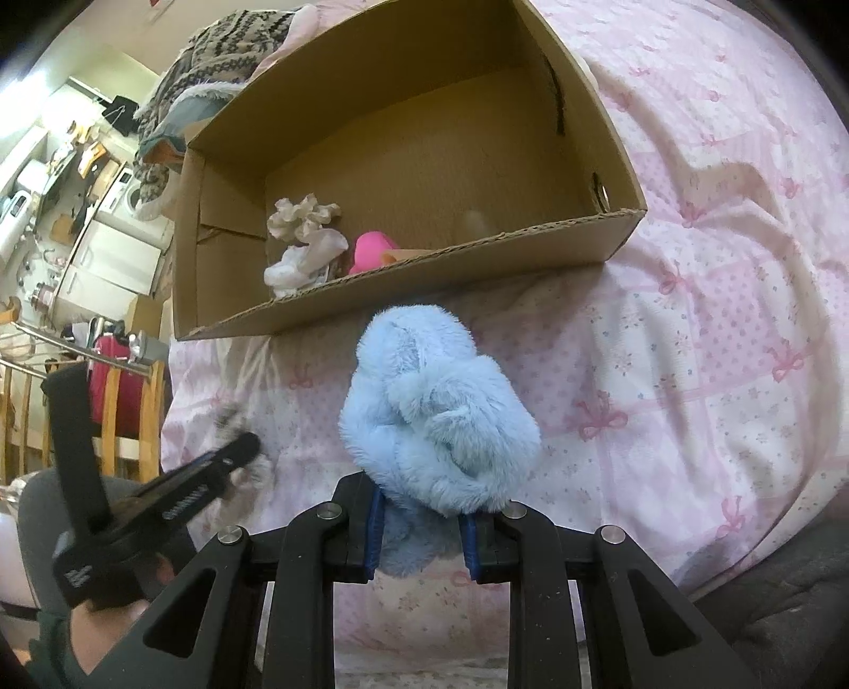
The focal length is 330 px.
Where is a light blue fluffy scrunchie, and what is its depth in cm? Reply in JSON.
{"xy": [434, 422], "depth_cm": 8.4}
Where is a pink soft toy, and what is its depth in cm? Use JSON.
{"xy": [370, 247], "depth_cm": 18.5}
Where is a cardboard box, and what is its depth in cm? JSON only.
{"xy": [423, 115], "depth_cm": 20.4}
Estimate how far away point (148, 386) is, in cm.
115.0
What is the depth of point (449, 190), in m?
0.204
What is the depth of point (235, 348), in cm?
27.8
